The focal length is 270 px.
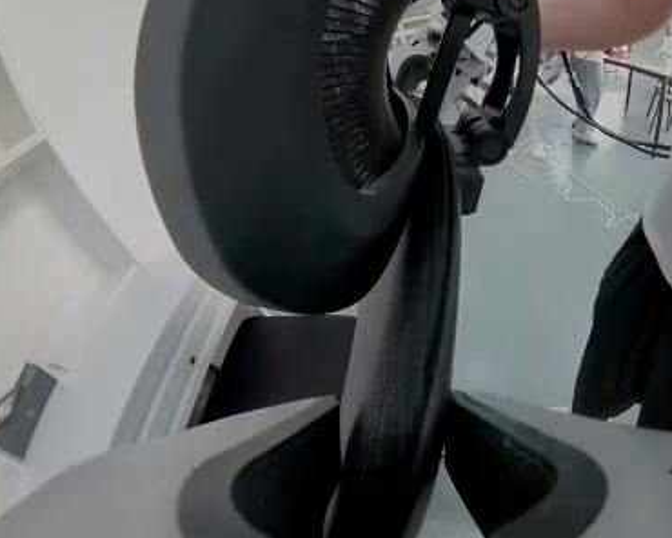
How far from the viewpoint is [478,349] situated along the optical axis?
0.994 meters

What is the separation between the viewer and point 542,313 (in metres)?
0.957

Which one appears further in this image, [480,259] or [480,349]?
[480,259]

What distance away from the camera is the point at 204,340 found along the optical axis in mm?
668

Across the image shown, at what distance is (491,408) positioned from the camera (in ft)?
0.252

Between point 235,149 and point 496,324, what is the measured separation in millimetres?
1224

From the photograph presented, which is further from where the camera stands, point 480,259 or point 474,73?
point 480,259

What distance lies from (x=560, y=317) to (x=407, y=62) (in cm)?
114.9

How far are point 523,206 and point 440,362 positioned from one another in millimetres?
1807

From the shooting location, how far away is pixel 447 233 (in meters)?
0.104

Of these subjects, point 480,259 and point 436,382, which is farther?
point 480,259

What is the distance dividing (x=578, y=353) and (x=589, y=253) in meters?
0.597

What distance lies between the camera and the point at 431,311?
95 mm

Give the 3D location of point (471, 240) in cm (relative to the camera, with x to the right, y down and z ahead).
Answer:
(76.1, -16.0, 141.7)

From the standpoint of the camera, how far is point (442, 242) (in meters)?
0.103

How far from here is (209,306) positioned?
2.362 feet

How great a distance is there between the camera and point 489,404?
0.079 meters

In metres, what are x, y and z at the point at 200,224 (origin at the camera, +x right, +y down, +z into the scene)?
(-0.039, -0.012, 0.076)

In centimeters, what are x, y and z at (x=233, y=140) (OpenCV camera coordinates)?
(-2.8, -3.3, 6.9)

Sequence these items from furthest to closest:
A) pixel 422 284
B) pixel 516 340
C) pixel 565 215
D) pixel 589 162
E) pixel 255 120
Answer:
pixel 589 162
pixel 565 215
pixel 516 340
pixel 422 284
pixel 255 120

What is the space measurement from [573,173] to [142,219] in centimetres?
254.8

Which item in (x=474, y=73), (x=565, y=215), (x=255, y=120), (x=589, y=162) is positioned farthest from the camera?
(x=589, y=162)

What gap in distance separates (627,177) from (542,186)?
28.24 inches
